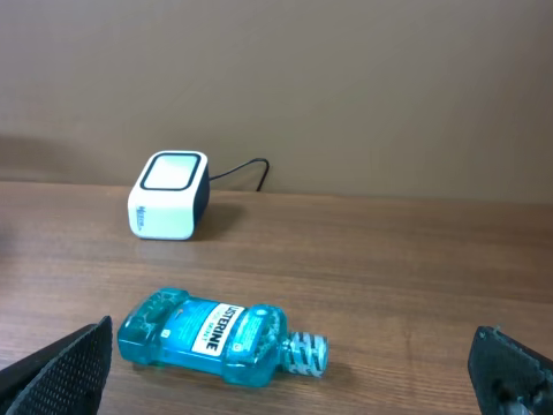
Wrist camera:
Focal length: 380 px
Q: Who is nearer to the camera, the point at (202, 31) or the point at (273, 186)? Reply in plain English.
A: Out of the point at (202, 31) and the point at (273, 186), closest to the camera is the point at (202, 31).
Q: Is the gap between the camera and the point at (19, 47) smaller than 1 meter?
A: Yep
Q: Estimate the distance between the camera and the point at (135, 141). Reply in plain English.
A: The point at (135, 141) sits 0.641 meters from the camera.
Q: Which sits in front relative to the camera, the point at (442, 287) or the point at (214, 348)? Reply in plain English.
A: Depth-wise, of the point at (442, 287) and the point at (214, 348), the nearer is the point at (214, 348).
Q: camera to the point at (309, 288) distance pls
Reply in plain English.
A: From the viewpoint of this photo, the point at (309, 288) is 0.407 meters away.
Q: Between the point at (273, 186) and the point at (214, 348), how far is it? Reply in plain English.
A: The straight-line distance between the point at (214, 348) and the point at (273, 186) is 0.384 meters.
Q: Estimate, in the real 3D scene, the distance from the point at (135, 141) to the point at (19, 47). Reply in plain English.
A: distance from the point at (135, 141) to the point at (19, 47) is roughly 0.222 meters
